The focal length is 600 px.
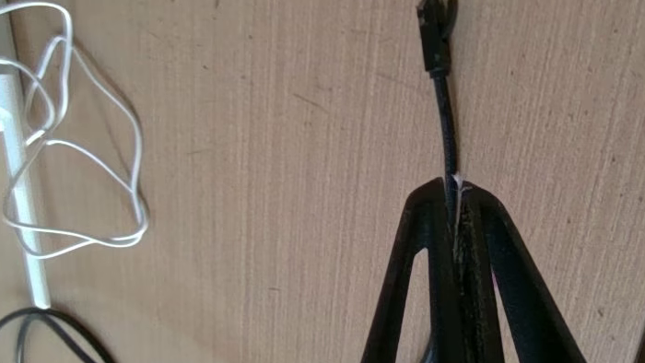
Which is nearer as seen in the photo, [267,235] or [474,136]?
[474,136]

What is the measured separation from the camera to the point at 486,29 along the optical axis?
238mm

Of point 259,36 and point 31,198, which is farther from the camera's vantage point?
point 31,198

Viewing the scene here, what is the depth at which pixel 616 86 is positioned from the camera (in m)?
0.212

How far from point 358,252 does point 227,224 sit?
0.094 m

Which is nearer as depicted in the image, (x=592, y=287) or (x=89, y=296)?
(x=592, y=287)

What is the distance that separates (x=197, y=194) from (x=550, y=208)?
0.215 metres

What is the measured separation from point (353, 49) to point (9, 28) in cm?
28.1

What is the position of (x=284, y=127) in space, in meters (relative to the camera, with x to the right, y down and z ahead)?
(-0.019, -0.027, 0.317)

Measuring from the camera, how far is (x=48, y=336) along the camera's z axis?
0.510 m

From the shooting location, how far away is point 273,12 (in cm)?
30.9

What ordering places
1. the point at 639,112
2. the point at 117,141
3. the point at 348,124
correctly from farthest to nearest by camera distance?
the point at 117,141 > the point at 348,124 > the point at 639,112

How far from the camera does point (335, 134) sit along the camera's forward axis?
296mm

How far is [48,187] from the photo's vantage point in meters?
0.466

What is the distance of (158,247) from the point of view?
404mm

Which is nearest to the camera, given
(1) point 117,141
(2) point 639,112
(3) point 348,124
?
(2) point 639,112

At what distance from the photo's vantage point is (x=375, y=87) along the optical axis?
0.910 ft

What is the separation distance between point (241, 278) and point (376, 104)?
14.3cm

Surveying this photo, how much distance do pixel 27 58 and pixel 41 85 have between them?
2.2cm

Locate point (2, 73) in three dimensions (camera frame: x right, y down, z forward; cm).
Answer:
(-21.9, -7.4, 44.8)

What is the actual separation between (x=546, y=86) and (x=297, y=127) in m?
0.131

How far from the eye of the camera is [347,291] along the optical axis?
31.0 cm

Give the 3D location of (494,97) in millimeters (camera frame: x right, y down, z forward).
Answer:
(71, -35, 242)
